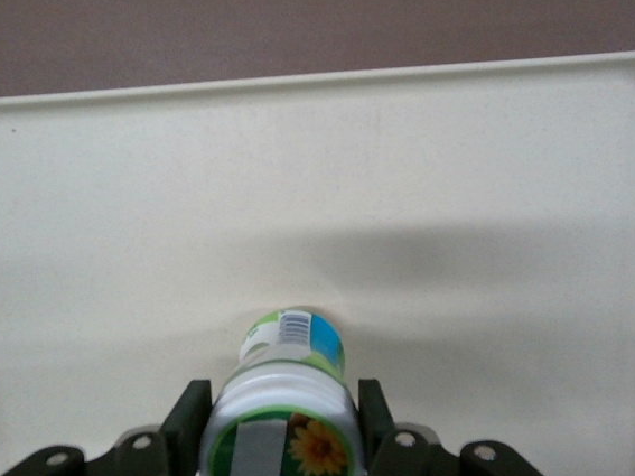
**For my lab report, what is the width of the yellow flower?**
14 mm

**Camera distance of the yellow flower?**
132 mm

